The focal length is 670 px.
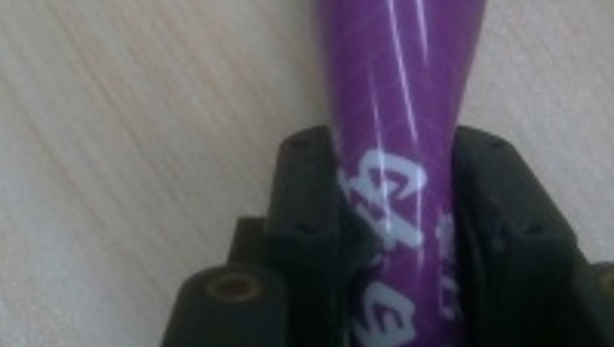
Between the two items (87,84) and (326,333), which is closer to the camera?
(326,333)

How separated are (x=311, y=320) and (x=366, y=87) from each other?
0.094ft

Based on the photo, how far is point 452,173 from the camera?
0.089 meters

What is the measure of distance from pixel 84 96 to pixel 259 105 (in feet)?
0.099

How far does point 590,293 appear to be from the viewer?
6.7cm

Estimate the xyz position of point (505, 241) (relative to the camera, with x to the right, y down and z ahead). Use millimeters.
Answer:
(21, 7, 71)

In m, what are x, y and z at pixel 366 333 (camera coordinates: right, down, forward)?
(0.007, 0.019, 0.080)

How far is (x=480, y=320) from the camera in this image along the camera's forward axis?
0.076 meters

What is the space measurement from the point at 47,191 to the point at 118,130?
0.053ft

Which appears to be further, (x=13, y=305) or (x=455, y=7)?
(x=13, y=305)

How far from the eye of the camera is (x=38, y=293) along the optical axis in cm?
11.8

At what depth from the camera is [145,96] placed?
11.6 cm

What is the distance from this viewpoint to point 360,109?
0.270 feet

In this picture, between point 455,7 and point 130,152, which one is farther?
point 130,152

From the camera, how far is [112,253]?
0.117 meters

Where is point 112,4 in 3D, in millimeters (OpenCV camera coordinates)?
(-33, -29, 114)

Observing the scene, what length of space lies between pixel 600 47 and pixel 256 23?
6.1 centimetres

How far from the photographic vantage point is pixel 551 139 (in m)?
0.117

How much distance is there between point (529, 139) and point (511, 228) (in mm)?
50

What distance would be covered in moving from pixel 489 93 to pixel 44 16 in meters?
0.078

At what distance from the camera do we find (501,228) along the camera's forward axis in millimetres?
72
